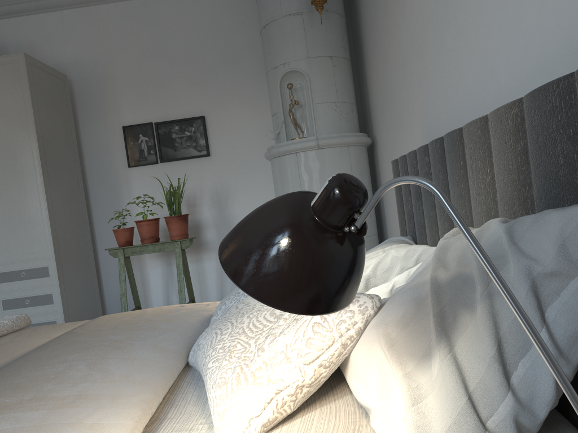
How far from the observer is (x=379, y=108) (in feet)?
10.7

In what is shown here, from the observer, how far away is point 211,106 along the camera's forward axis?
13.4 ft

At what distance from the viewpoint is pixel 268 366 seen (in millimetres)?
878

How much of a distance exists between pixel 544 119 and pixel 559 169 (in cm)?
9

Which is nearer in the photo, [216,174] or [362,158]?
[362,158]

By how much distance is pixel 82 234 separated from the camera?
12.8 feet

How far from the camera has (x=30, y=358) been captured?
1278 mm

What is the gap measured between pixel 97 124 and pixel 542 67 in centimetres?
374

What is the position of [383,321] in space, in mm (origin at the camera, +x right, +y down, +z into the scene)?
(157, 160, 833)

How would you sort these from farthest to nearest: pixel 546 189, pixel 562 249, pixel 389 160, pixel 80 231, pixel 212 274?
1. pixel 212 274
2. pixel 80 231
3. pixel 389 160
4. pixel 546 189
5. pixel 562 249

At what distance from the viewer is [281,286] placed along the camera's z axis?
47 centimetres

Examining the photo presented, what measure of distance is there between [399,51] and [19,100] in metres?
2.56

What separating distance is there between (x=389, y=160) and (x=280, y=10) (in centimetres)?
127

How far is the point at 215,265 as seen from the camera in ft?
13.6

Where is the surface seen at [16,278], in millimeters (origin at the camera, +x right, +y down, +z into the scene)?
(-1884, 367, 3456)

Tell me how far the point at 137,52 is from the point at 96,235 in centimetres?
155

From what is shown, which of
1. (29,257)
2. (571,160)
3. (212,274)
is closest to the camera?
(571,160)

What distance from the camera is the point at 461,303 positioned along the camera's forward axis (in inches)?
28.3

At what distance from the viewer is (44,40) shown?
4.12 m

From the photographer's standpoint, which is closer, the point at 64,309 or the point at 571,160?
the point at 571,160

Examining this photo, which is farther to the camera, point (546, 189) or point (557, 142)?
point (546, 189)

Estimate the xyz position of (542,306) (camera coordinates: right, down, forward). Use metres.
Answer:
(0.34, 0.11, 0.66)

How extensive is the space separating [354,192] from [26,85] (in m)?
3.58
